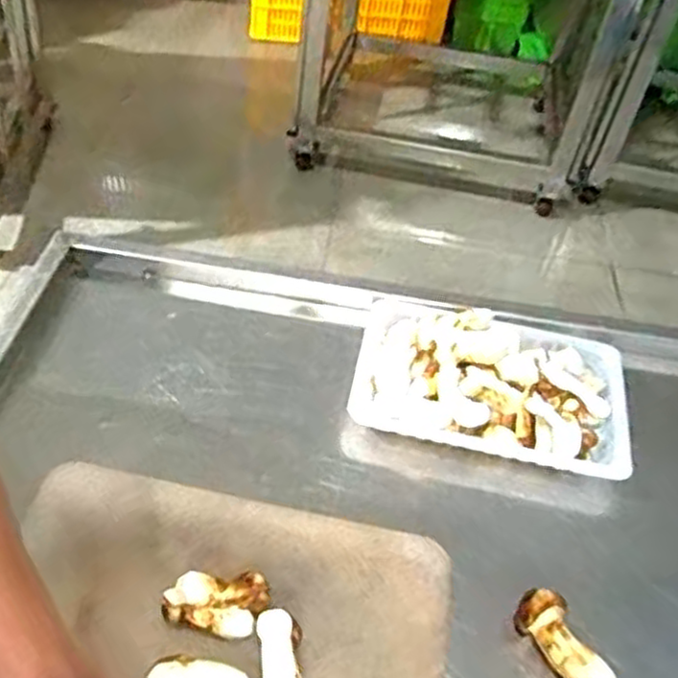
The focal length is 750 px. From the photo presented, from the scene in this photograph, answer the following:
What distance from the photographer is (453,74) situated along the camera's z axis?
2162 mm

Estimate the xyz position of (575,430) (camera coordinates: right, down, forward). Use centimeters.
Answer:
(17.6, 7.2, 59.2)

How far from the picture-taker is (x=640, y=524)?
58.4 centimetres

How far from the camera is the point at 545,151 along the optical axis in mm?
1994

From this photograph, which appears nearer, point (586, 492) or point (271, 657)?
point (271, 657)

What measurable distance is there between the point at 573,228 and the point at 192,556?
4.853 feet

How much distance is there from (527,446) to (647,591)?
5.01 inches

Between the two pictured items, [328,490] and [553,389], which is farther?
[553,389]

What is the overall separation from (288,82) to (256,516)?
2161 mm

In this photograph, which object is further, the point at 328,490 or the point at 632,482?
the point at 632,482

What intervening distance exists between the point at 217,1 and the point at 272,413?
7.342 ft

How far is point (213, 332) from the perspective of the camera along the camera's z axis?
2.171ft

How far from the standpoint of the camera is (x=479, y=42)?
2.407m

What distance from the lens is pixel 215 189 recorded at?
100.92 inches

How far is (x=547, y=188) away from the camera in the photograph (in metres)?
1.745

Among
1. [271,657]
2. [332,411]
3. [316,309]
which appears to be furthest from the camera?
[316,309]

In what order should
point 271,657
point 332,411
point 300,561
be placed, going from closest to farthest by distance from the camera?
1. point 271,657
2. point 300,561
3. point 332,411

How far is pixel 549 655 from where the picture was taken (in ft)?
1.551

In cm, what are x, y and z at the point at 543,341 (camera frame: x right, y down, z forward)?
(17.1, 0.6, 67.5)

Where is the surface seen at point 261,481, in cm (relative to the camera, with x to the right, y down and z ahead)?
(-5.9, 10.7, 55.0)

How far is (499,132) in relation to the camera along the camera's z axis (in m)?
2.113

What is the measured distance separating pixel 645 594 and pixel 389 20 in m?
2.010

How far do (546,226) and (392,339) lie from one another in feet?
4.079
